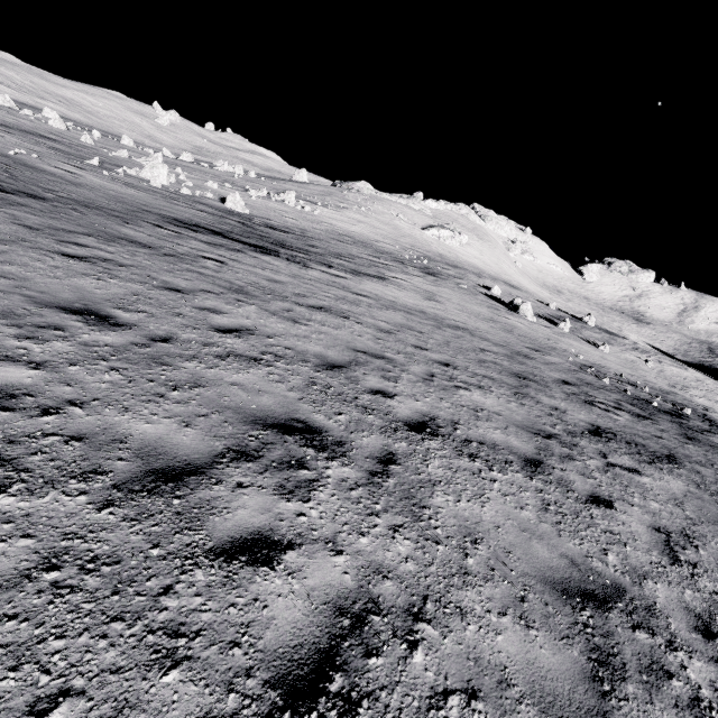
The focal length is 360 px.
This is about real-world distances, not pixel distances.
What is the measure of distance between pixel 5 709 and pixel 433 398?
6.68 m

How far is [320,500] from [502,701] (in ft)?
7.20

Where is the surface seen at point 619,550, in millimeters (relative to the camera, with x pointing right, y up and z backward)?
(3638, -2668, -5008)

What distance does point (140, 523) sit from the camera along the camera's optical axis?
3.01 metres

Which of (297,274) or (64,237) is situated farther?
(297,274)

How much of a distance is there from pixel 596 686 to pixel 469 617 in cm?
115

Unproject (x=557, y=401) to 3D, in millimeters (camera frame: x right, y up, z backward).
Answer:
(5774, -1227, -10469)

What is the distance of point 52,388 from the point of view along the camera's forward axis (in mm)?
4062

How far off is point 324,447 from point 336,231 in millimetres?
33857

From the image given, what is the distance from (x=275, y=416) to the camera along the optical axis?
5039 millimetres

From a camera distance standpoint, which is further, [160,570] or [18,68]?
[18,68]

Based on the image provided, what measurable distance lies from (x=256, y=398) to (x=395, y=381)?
3.29 metres

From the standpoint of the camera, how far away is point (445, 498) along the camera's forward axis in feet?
15.4

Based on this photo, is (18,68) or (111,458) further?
(18,68)

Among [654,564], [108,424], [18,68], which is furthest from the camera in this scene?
[18,68]

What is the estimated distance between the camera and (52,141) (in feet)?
84.0

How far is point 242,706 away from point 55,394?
366 cm

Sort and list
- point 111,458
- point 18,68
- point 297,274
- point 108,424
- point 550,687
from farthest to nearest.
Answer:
1. point 18,68
2. point 297,274
3. point 108,424
4. point 111,458
5. point 550,687

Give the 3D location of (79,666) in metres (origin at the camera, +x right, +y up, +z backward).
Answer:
(-1.64, -1.81, -2.11)

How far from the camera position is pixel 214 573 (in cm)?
285

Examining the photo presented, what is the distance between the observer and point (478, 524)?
447 centimetres

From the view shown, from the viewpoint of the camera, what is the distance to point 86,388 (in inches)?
167

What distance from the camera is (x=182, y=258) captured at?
10656 millimetres
